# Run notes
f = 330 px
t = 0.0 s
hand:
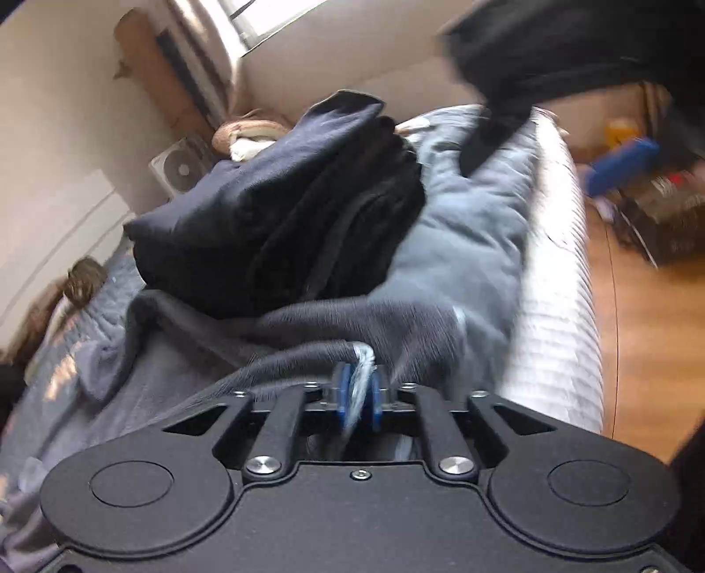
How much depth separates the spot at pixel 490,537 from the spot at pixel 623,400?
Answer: The gap is 16.2in.
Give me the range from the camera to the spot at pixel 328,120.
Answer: Roughly 10.8in.
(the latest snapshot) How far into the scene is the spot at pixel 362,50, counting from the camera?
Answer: 39.8in.
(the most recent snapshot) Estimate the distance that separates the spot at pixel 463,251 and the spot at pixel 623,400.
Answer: Straight line: 21.2in.
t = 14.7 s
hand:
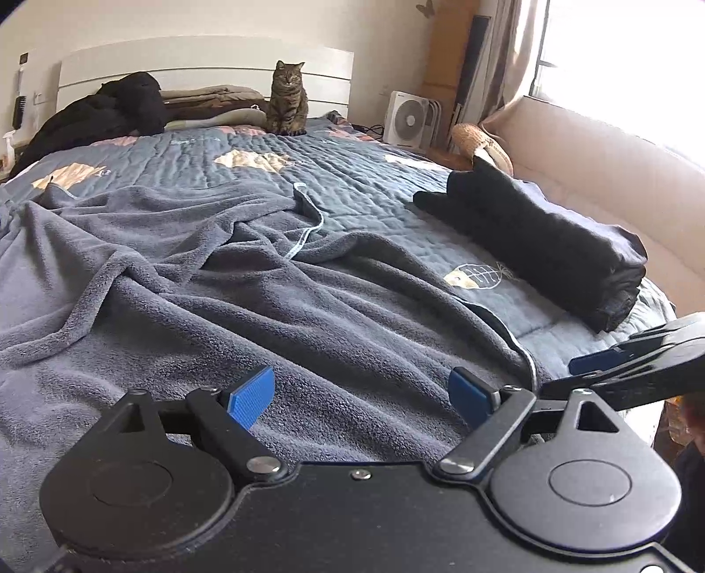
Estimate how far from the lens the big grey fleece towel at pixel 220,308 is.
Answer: 9.7in, roughly.
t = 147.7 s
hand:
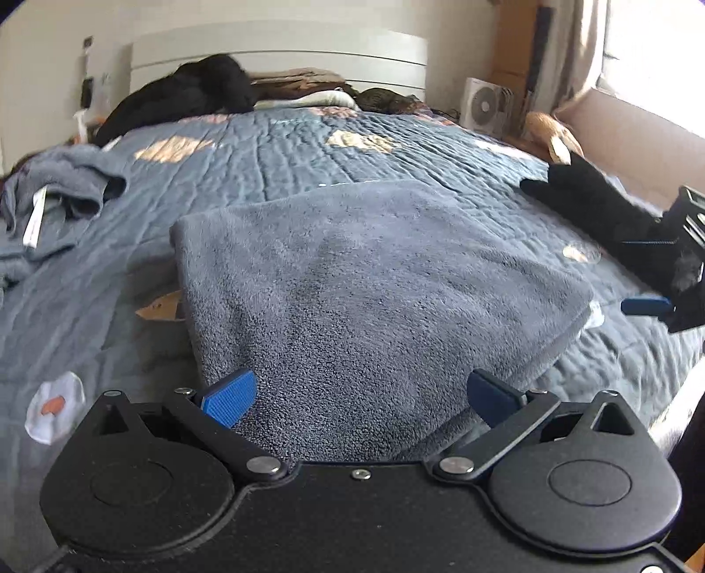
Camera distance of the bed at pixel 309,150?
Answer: It's 28.9in away.
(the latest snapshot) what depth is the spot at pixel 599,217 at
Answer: The camera is 19.8in from the spot at pixel 599,217.
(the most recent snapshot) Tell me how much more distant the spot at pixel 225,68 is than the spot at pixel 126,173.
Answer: I'd say 26.6in.
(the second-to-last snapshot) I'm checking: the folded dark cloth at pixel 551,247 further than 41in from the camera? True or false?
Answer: false
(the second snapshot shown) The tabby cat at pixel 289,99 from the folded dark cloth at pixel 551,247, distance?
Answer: Roughly 45.4in in a straight line.
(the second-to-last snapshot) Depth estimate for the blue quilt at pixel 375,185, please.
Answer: 27.7in from the camera.
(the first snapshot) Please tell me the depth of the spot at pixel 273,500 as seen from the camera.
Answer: It's about 1.9in away.
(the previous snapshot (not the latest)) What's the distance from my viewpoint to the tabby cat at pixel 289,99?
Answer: 45.0in.
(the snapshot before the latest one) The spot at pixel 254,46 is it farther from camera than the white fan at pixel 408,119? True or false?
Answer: false
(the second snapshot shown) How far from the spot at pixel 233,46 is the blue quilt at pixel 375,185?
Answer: Around 53.6in.
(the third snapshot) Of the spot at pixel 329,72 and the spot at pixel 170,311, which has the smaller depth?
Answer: The spot at pixel 170,311 is in front.
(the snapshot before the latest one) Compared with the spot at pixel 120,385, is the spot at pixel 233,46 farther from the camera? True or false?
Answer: true
